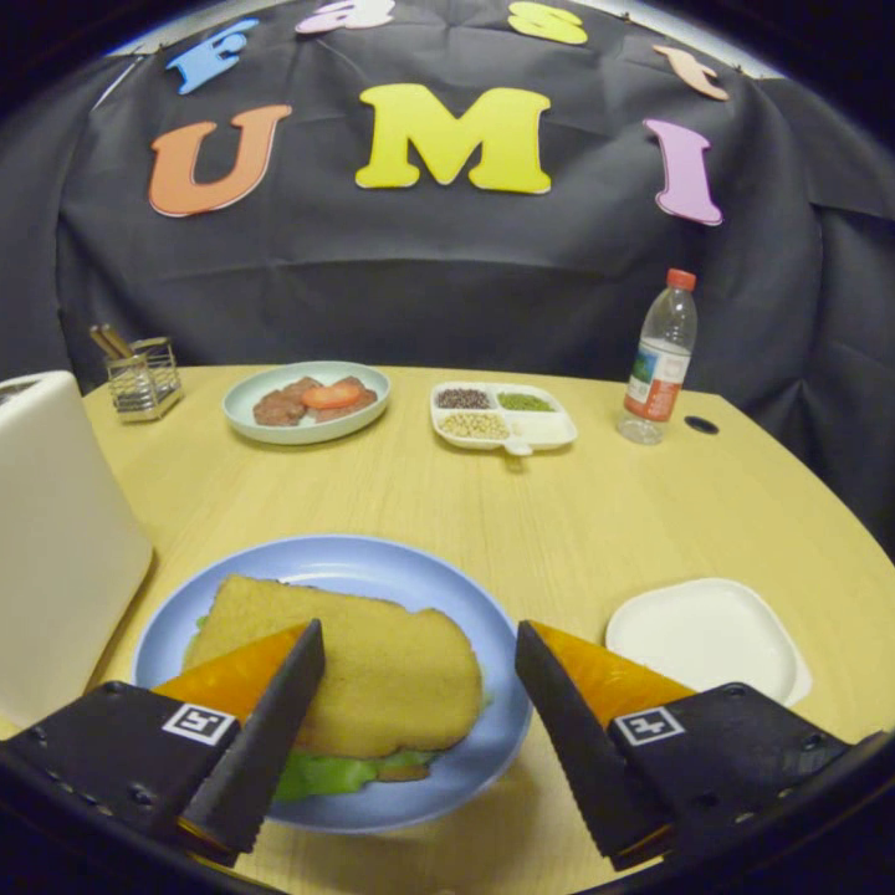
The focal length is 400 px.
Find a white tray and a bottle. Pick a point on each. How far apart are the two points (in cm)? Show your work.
White tray: pixel (543, 430), depth ≈ 42.5 cm
Bottle: pixel (670, 318), depth ≈ 35.3 cm
Gap in the image plane ≈ 19.3 cm
Depth gap = 42.5 − 35.3 = 7.2 cm
Straight-line distance = √(gap in the image plane² + depth gap²) = √(19.3² + 7.2²) = 20.6 cm
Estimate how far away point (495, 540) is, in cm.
29.3
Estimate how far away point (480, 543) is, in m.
0.288
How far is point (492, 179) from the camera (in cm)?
54.5
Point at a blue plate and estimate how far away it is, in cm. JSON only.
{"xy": [361, 567], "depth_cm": 23.8}
